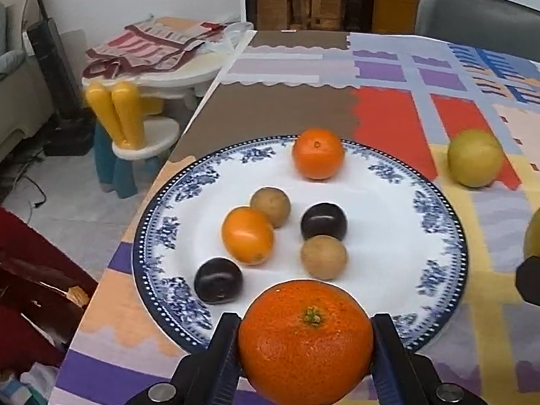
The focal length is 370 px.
Any idea how wide the tangerine seen at 317,149 is, in cm?
Answer: 3.9
Which is the far one, the large orange seen at 304,335 or the tangerine seen at 317,149?
Answer: tangerine
